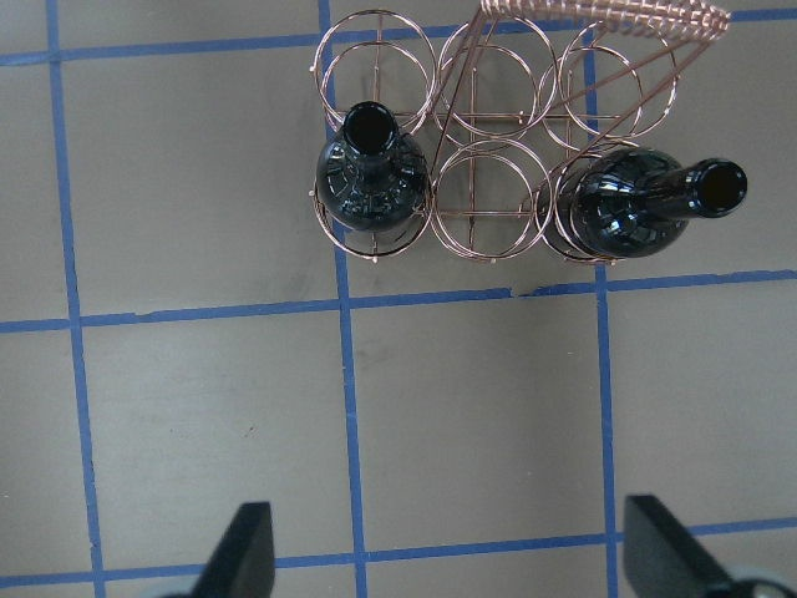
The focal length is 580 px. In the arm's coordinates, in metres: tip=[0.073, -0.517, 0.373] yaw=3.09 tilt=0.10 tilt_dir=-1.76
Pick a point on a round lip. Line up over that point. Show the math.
Round lip: pixel (361, 109)
Where the gripper would land: (410, 364)
Error right in the image ≈ -0.028 m
Error up in the image ≈ 0.149 m
Image right, in the arm's axes = (cos(yaw), sin(yaw)) = (cos(3.09), sin(3.09)) = (-0.999, 0.052)
Image up, in the arm's axes = (-sin(yaw), cos(yaw)) = (-0.052, -0.999)
Move = error right × image right + error up × image up = -0.028 × (-0.999, 0.052) + 0.149 × (-0.052, -0.999) = (0.020, -0.150) m
New position = tip + move = (0.073, -0.517) + (0.020, -0.150) = (0.093, -0.667) m
Length of the move = √(0.020² + (-0.150)²) = 0.151 m
Lined up already (within 0.02 m)? 0.151 ≥ 0.02, so no
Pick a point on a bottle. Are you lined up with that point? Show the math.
Bottle: pixel (371, 175)
Where the gripper would land: (410, 364)
Error right in the image ≈ -0.025 m
Error up in the image ≈ 0.128 m
Image right, in the arm's axes = (cos(yaw), sin(yaw)) = (cos(3.09), sin(3.09)) = (-0.999, 0.052)
Image up, in the arm's axes = (-sin(yaw), cos(yaw)) = (-0.052, -0.999)
Move = error right × image right + error up × image up = -0.025 × (-0.999, 0.052) + 0.128 × (-0.052, -0.999) = (0.018, -0.129) m
New position = tip + move = (0.073, -0.517) + (0.018, -0.129) = (0.091, -0.646) m
Length of the move = √(0.018² + (-0.129)²) = 0.130 m
Lined up (within 0.02 m)? 0.130 ≥ 0.02, so no
